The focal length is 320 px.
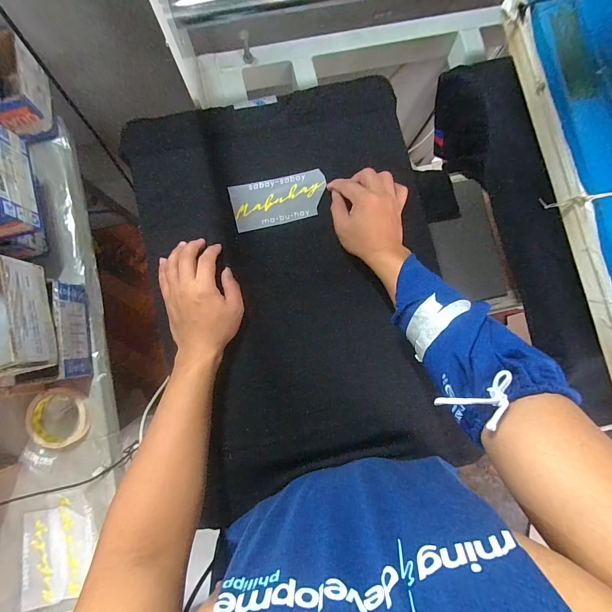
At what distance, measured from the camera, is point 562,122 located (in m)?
0.382

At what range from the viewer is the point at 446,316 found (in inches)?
13.52

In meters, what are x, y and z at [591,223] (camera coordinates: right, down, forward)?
(0.328, -0.094, 0.371)

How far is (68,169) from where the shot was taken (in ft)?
1.985

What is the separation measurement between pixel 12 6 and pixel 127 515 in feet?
2.498

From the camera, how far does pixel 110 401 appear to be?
1.923ft

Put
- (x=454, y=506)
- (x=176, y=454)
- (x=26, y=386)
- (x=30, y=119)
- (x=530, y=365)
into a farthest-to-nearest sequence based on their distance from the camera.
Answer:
(x=30, y=119), (x=26, y=386), (x=176, y=454), (x=530, y=365), (x=454, y=506)

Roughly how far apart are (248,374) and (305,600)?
0.280m

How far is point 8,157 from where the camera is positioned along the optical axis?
47.7cm

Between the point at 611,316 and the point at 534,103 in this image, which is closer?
the point at 611,316

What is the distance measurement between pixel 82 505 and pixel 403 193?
0.714 m

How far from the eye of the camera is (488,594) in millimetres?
166

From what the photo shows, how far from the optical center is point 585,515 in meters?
0.196

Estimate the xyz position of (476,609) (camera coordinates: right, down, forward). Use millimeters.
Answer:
(85, 152, 162)

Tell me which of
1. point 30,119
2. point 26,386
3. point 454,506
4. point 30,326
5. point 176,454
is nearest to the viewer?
point 454,506

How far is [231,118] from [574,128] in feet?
1.475

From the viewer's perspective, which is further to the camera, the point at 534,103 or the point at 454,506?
the point at 534,103

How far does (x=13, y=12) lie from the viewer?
20.25 inches

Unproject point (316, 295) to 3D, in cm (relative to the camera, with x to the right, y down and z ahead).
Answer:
(1.6, -1.6, 47.4)

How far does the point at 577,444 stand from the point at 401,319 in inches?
7.54

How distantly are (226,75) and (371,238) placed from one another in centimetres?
47.2

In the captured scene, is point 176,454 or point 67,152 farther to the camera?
point 67,152

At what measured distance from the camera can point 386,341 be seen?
1.509 feet
